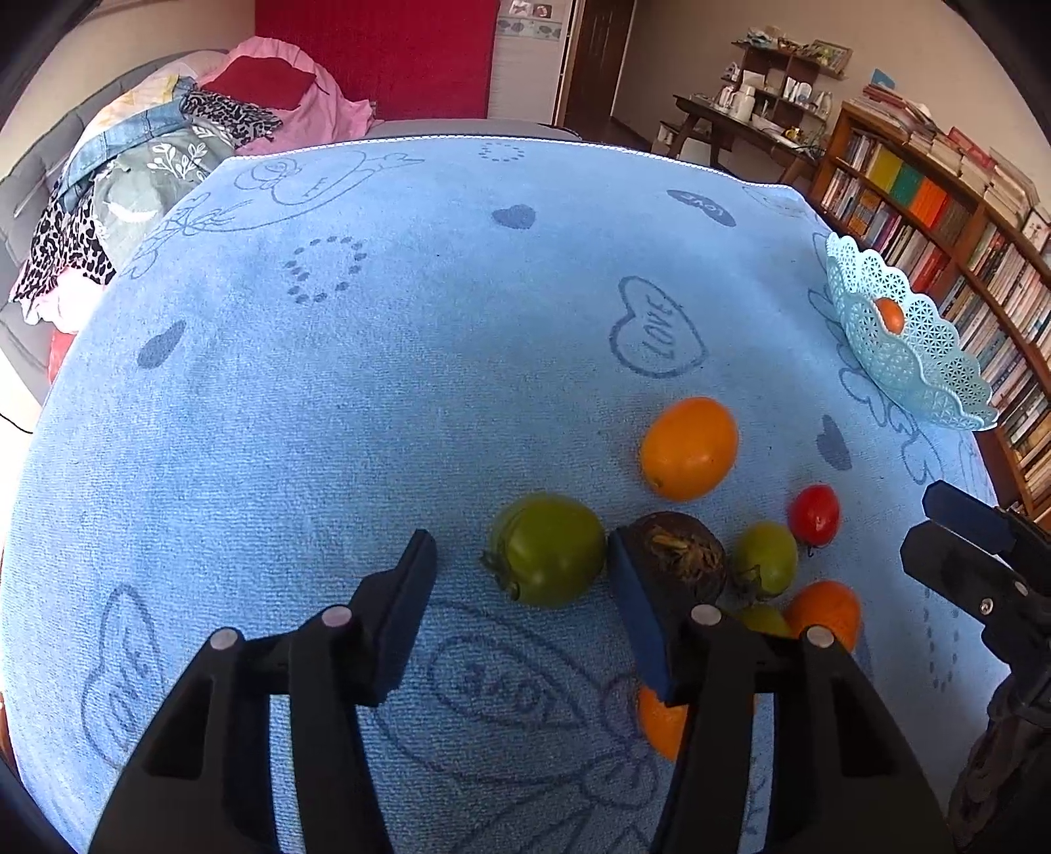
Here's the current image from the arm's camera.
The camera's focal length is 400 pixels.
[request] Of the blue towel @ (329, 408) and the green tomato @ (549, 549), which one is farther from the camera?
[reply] the blue towel
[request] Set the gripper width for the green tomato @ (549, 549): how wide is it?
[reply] 3.6 centimetres
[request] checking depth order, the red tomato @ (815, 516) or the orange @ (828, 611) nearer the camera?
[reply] the orange
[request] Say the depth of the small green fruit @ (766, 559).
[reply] 11.9 centimetres
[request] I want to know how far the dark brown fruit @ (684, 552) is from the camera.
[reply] 11.6 centimetres
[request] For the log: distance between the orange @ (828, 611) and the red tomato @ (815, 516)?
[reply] 4.7 centimetres
